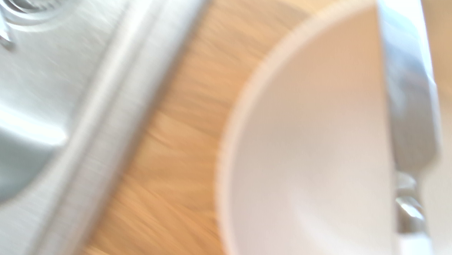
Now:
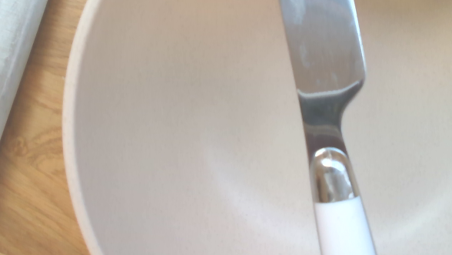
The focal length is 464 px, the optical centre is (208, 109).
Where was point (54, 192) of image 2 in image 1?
[156, 208]
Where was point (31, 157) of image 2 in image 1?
[141, 179]
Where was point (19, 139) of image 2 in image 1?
[134, 163]
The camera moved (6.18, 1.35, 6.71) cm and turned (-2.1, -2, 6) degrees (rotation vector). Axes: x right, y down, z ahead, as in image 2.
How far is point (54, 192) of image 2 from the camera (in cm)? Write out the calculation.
In image 1: (156, 208)
Lens distortion: small
With the camera's turn undone = (156, 208) rotated by (2.1, 2, -6) degrees = (182, 194)
Parallax in x = 182 - 54 = 128 px
Pixels from centre = 182 - 208 = -26 px
Depth = (focal length * move right - pixels from centre * move ahead) / parallax = (464 * 6.18 - (-26) * 6.71) / 128 = (2867.52 - (-174.46)) / 128 = 3041.98 / 128 = 23.8 cm
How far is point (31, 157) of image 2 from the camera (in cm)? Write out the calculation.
In image 1: (141, 179)
Lens distortion: small
With the camera's turn undone = (141, 179) rotated by (2.1, 2, -6) degrees = (164, 167)
Parallax in x = 164 - 31 = 133 px
Pixels from centre = 164 - 208 = -44 px
Depth = (focal length * move right - pixels from centre * move ahead) / parallax = (464 * 6.18 - (-44) * 6.71) / 133 = (2867.52 - (-295.24)) / 133 = 3162.76 / 133 = 23.8 cm
